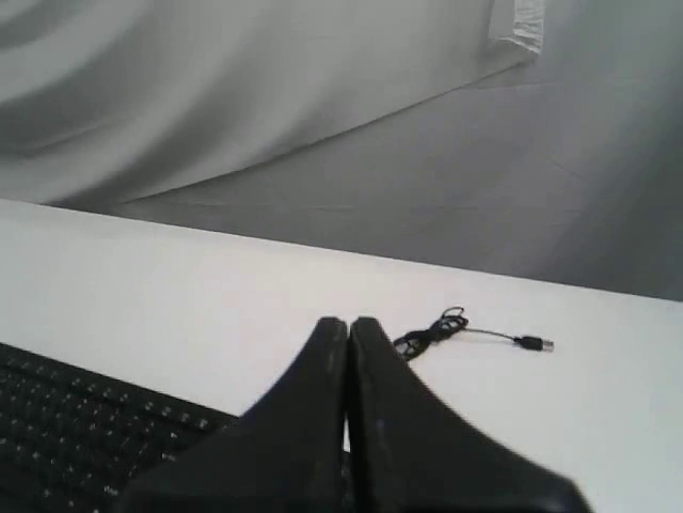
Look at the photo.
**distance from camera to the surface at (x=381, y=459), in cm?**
It's roughly 6.1 cm from the lens.

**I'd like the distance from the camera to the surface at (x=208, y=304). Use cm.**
The camera is 61.8 cm from the surface at (x=208, y=304).

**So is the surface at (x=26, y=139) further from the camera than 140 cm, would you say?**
No

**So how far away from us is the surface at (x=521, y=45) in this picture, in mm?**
I'd say 763 mm.

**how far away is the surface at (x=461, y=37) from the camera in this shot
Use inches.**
I'd estimate 30.4 in.

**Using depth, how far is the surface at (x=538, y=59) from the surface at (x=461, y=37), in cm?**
Somewhere around 11.8 cm.

